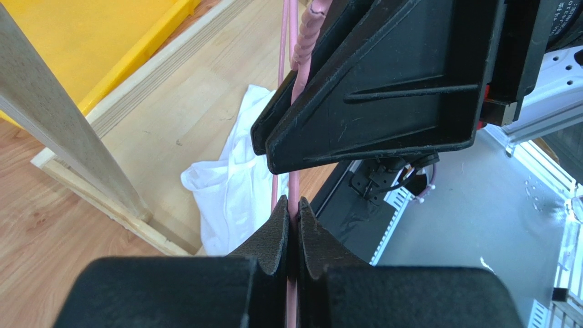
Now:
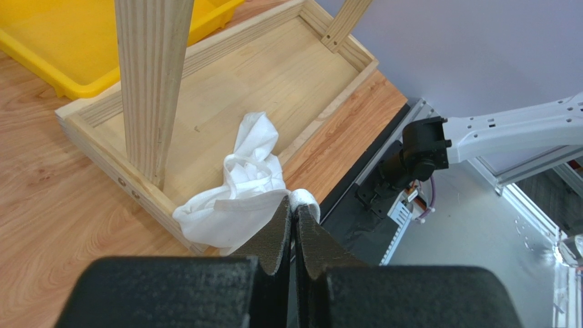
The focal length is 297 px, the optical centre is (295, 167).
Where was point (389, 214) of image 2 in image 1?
[385, 199]
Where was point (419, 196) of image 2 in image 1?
[418, 174]
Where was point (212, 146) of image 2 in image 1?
[197, 158]
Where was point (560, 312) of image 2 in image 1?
[564, 270]
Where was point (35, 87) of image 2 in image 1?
[10, 128]
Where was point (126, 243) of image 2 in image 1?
hidden
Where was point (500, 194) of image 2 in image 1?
[511, 154]
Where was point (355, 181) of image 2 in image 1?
[349, 168]
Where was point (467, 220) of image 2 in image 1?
[470, 191]
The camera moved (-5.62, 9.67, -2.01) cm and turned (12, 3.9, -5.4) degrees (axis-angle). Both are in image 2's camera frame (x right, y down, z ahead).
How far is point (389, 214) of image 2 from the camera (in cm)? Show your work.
In image 1: (385, 199)
Lens distortion: small
With the camera's turn undone = (385, 199) rotated by (-12, -3.9, 5.4) degrees = (361, 271)
Parallax in y = 271 − 214 = 57 px
Pixels from centre = 271 − 167 = 104 px
Depth = (focal length × move down − pixels from centre × move ahead) / parallax = (297 × 9.67 − 104 × (-2.01)) / 57 = (2871.99 − (-209.04)) / 57 = 3081.03 / 57 = 54.1 cm
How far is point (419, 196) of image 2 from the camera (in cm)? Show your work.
In image 1: (418, 174)
Lens distortion: small
With the camera's turn undone = (418, 174) rotated by (-12, -3.9, 5.4) degrees = (394, 247)
Parallax in y = 247 − 196 = 51 px
Pixels from centre = 247 − 167 = 80 px
Depth = (focal length × move down − pixels from centre × move ahead) / parallax = (297 × 9.67 − 80 × (-2.01)) / 51 = (2871.99 − (-160.8)) / 51 = 3032.79 / 51 = 59.5 cm
